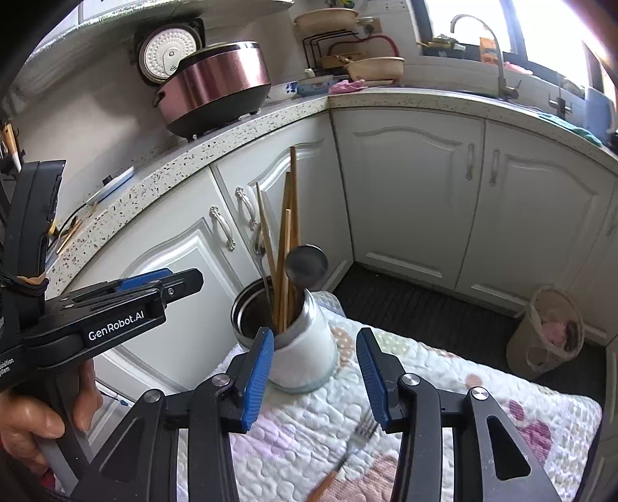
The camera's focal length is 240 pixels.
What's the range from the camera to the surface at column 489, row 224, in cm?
56 centimetres
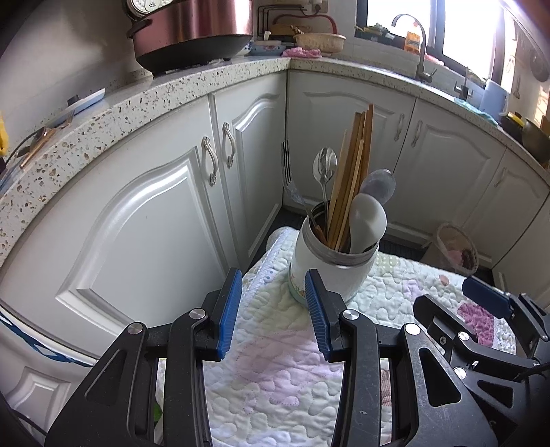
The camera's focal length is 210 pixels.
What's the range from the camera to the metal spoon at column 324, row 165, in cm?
23 centimetres
